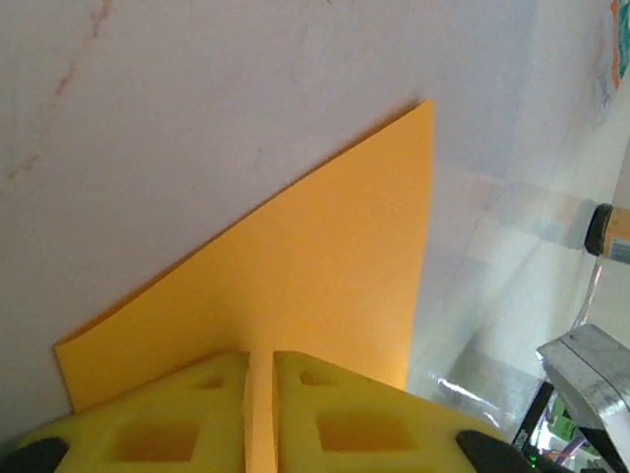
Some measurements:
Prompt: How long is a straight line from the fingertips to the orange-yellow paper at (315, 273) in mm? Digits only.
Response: 25

